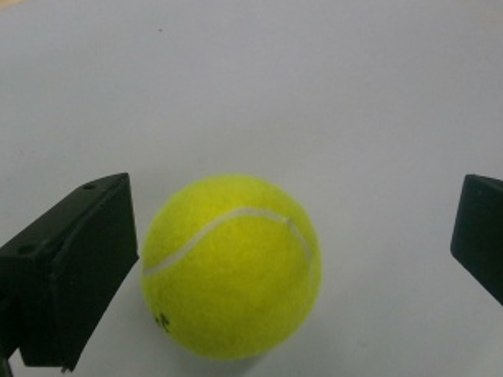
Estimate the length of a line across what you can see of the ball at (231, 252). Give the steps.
Actual span ≈ 6.1 cm
Edge pixels: (231, 175), (231, 358)
Apparent span = 358 - 175 = 183 px
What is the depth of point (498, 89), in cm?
25.5
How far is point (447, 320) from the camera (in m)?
0.184
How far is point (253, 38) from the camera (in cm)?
22.1
